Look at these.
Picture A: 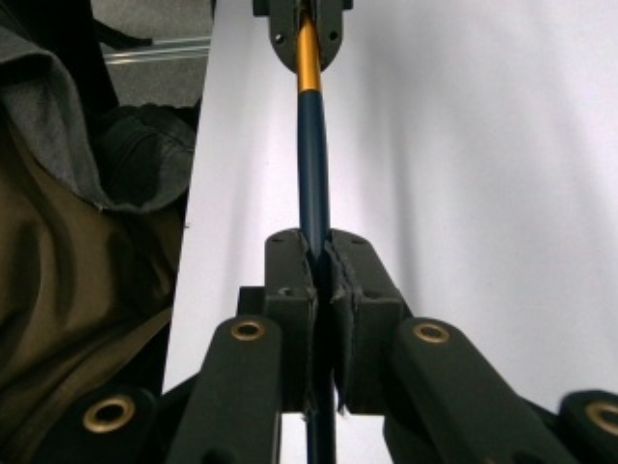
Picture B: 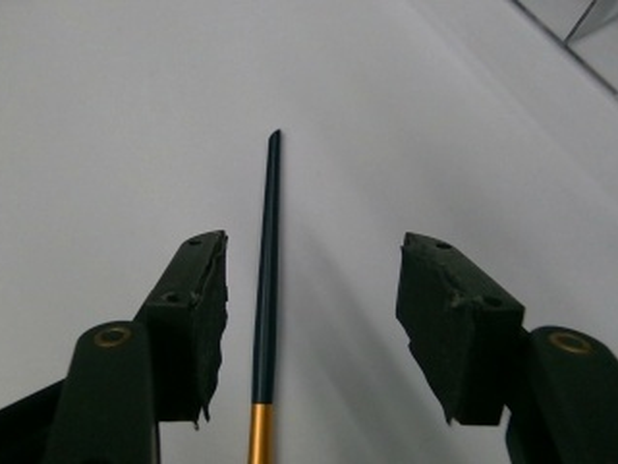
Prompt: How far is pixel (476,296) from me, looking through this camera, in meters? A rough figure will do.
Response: About 0.07 meters from the camera.

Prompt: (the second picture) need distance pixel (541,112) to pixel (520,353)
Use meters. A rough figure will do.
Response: 0.14 meters or so.

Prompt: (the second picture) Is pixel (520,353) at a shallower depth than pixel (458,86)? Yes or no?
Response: yes

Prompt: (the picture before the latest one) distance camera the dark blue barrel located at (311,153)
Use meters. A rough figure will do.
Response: Roughly 0.10 meters.

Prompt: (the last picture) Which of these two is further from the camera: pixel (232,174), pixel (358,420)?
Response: Probably pixel (232,174).

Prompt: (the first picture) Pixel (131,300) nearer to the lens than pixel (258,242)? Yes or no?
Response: no

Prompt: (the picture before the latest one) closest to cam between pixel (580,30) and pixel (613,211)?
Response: Closer: pixel (613,211)

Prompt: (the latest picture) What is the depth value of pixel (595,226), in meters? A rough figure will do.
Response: Around 0.16 meters.

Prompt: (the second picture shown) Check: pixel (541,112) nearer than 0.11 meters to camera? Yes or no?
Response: no

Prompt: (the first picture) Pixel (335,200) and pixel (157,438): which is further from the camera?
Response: Pixel (335,200) is further away.

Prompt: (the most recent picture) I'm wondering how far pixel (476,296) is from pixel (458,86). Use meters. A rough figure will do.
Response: About 0.14 meters.

